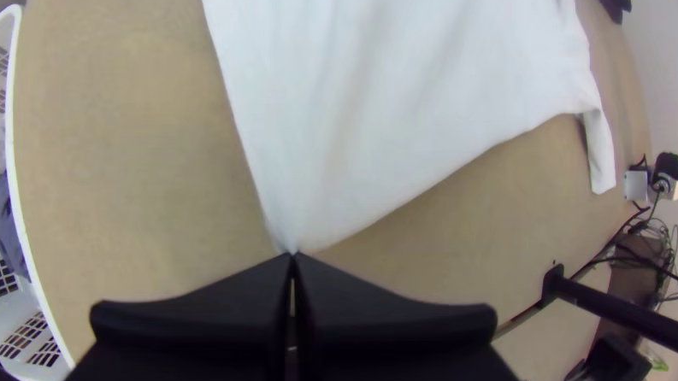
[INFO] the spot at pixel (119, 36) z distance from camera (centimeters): 19.0
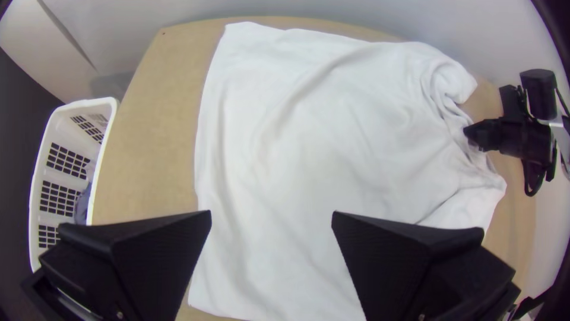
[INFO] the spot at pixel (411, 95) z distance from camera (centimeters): 29.0
